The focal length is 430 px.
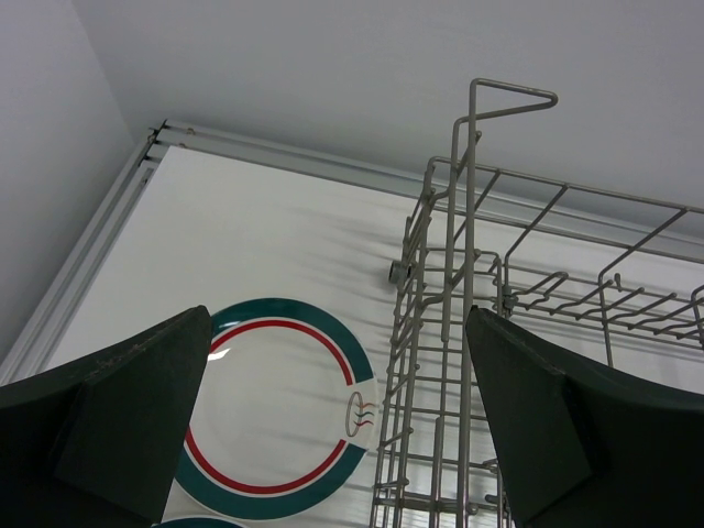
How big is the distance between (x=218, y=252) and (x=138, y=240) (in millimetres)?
90

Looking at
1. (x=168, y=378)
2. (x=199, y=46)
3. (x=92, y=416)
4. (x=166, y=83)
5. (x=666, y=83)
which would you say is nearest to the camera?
(x=92, y=416)

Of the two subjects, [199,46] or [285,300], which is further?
[199,46]

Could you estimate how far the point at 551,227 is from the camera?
55.9cm

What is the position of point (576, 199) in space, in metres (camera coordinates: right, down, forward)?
(0.299, -0.087, 0.580)

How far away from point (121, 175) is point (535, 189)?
0.539 m

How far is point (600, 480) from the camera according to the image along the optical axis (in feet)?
0.228

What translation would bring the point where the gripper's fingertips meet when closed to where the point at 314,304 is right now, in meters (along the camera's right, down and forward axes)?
(-0.039, 0.024, 0.315)

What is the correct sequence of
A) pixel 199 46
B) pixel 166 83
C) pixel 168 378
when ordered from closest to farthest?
pixel 168 378 → pixel 199 46 → pixel 166 83

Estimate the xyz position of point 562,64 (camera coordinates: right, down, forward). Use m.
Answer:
(0.215, -0.208, 0.445)

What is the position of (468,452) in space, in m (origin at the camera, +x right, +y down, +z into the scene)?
(0.051, 0.086, 0.196)

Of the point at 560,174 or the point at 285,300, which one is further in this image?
the point at 560,174

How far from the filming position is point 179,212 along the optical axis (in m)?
0.504

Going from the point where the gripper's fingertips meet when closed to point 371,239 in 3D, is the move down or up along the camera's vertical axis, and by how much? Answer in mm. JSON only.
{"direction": "up", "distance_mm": 48}

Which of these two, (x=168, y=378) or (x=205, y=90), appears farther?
(x=205, y=90)

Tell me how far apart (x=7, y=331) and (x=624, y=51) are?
2.353ft

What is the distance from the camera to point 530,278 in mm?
509

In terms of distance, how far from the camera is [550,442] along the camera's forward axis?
0.285ft

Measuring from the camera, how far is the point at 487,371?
0.127m

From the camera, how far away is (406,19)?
0.434m

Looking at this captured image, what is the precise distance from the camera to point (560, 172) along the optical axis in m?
0.560

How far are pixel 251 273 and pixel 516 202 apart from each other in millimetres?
355

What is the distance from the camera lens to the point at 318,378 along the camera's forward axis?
16.70 inches

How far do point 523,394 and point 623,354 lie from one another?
460 millimetres

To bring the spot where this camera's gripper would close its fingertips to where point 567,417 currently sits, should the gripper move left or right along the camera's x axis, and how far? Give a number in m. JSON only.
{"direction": "right", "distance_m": 0.046}

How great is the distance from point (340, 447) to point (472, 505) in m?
0.124

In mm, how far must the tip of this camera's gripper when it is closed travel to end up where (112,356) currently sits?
71
